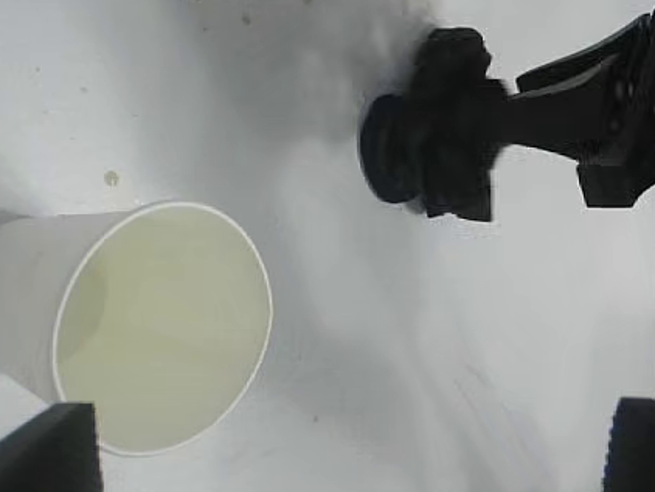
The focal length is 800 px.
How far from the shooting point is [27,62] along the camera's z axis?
0.862ft

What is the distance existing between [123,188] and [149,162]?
1.5 cm

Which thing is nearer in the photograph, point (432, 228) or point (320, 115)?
point (320, 115)

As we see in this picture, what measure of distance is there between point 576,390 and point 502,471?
119 mm

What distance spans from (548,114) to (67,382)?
0.716 ft

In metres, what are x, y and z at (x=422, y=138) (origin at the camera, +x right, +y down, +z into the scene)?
(0.047, -0.052, 0.390)

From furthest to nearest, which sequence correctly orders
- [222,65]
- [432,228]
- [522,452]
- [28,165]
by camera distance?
[522,452] > [432,228] > [222,65] > [28,165]

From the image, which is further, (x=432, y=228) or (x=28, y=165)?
(x=432, y=228)

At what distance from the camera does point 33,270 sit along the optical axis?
0.211 meters

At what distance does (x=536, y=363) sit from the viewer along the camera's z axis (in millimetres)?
555

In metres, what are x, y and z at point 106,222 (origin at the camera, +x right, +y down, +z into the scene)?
(-0.057, -0.006, 0.209)

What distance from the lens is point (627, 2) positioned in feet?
2.047

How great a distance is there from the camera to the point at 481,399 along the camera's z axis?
503 mm

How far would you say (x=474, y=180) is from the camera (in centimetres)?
39.6

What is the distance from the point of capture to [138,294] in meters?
0.274

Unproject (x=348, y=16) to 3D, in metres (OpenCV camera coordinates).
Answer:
(0.010, -0.107, 0.376)

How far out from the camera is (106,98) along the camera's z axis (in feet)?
0.933

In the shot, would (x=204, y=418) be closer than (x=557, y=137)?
Yes

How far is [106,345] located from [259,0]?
15.5 cm

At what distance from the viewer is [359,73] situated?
0.386 metres

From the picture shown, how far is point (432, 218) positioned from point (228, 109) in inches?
6.21

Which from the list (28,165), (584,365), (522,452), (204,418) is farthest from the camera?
(584,365)

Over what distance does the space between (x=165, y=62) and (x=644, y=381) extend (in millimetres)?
590
